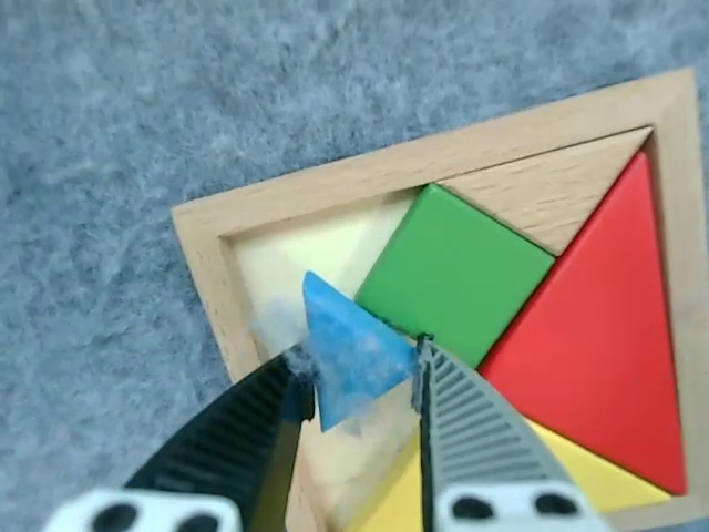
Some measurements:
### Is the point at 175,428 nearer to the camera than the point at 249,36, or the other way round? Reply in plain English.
For the point at 249,36 versus the point at 175,428, closer to the camera is the point at 249,36.

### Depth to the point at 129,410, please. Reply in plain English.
The camera sees the point at 129,410 at a depth of 14.8 cm.

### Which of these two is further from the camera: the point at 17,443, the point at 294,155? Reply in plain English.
Of the point at 17,443 and the point at 294,155, the one sitting further away is the point at 17,443.

